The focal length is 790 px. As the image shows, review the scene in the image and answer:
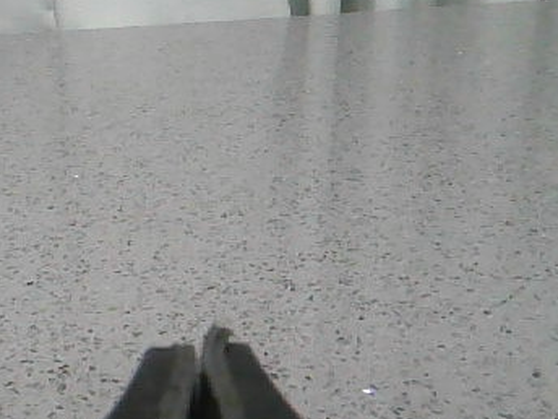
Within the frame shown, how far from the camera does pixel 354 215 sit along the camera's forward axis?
0.338 metres

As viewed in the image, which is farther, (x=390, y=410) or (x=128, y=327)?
(x=128, y=327)

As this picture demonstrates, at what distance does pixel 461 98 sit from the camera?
0.473 m

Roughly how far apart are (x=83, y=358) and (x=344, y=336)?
0.275ft

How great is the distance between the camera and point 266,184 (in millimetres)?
368

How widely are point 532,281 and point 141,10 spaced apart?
460mm

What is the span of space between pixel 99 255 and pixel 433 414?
14.4 centimetres

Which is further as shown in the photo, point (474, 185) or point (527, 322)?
point (474, 185)

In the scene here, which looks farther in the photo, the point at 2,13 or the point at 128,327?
the point at 2,13

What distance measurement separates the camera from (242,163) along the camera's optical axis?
390 millimetres

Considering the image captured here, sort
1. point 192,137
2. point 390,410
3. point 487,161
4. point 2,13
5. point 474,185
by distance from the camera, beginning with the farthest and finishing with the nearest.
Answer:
point 2,13 → point 192,137 → point 487,161 → point 474,185 → point 390,410

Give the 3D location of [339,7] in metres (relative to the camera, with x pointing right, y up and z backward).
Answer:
(0.051, 0.173, -0.695)

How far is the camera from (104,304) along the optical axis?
27.5cm

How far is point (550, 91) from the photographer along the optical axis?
1.581 ft

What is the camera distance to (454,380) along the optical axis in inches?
9.44

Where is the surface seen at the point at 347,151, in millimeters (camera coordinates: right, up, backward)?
(34, 29, -401)

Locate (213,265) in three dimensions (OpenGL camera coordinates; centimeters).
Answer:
(-2.5, -2.1, -30.1)

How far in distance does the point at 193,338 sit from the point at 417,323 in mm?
73

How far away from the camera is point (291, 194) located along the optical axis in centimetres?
35.7

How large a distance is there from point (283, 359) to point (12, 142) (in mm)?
242

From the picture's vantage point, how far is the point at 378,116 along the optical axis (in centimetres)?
44.9

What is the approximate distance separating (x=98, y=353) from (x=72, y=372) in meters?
0.012

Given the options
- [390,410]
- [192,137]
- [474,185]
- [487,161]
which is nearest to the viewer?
[390,410]
